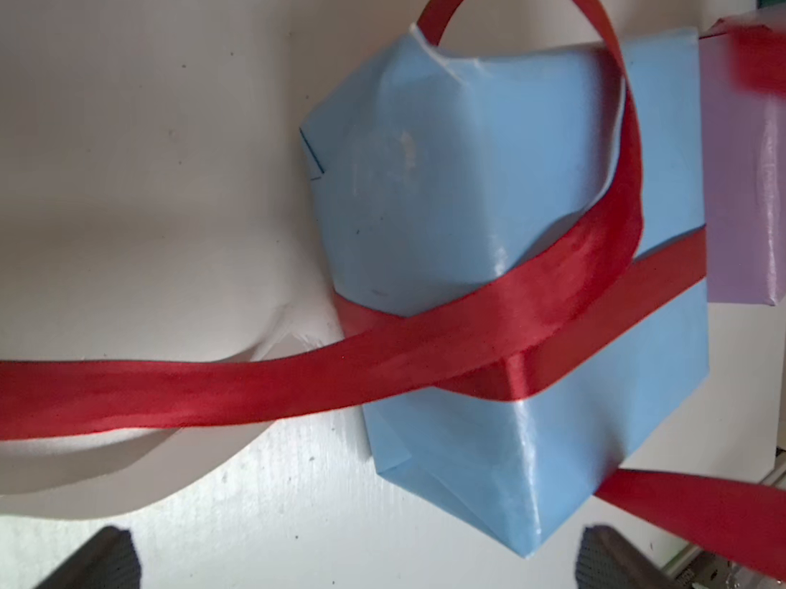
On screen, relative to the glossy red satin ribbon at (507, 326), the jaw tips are lower.
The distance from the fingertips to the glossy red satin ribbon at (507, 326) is 0.06 m.
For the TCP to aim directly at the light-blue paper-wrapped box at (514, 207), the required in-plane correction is 0.04 m to the right and 0.05 m up.
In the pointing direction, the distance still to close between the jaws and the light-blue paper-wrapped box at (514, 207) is 0.06 m.
